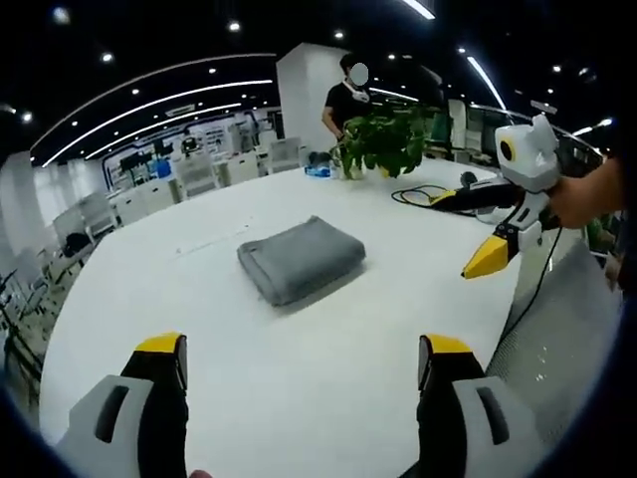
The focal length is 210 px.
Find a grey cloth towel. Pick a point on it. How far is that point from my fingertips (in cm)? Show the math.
Where the fingertips would meet: pixel (309, 324), depth ≈ 12.4 cm
Grey cloth towel: pixel (301, 259), depth ≈ 33.8 cm
Forward = object depth - fingertip depth = 33.8 - 12.4 = 21.4 cm
Right of the fingertips ≈ -1.7 cm
Down from the fingertips ≈ -2.3 cm
Straight-line distance = sqrt(forward^2 + right^2 + down^2) = sqrt(21.4^2 + (-1.7)^2 + (-2.3)^2) = 21.6 cm
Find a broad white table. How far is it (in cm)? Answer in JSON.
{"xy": [298, 398], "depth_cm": 18.0}
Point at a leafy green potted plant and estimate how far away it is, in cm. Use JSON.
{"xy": [383, 139], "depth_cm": 64.1}
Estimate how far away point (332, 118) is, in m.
1.528
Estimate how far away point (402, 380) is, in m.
0.182
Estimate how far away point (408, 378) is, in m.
0.182
